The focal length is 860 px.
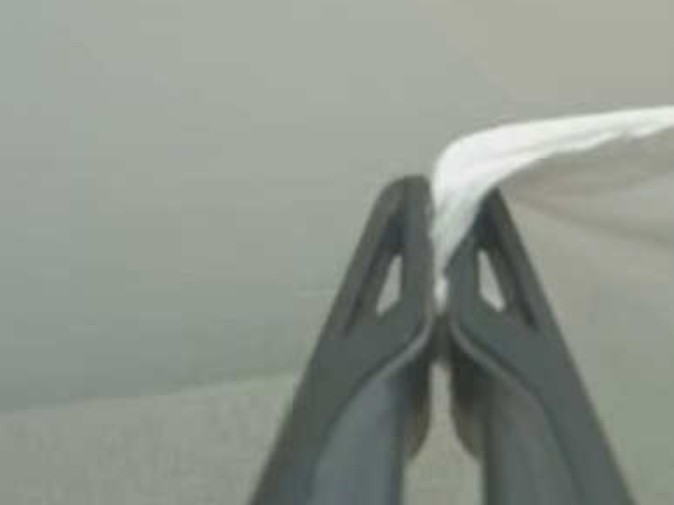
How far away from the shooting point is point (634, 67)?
0.675 m

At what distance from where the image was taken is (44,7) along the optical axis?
0.590 metres

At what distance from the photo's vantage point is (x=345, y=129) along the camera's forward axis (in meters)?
0.675

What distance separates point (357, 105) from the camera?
0.663 m

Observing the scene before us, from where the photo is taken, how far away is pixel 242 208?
0.707 meters

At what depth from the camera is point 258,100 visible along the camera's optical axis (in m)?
0.651

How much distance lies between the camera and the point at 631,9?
644mm

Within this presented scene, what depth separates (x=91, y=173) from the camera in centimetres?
67.1

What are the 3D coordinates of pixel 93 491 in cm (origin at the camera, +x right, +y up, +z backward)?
(-12.3, -12.0, -46.2)

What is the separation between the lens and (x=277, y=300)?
0.765m
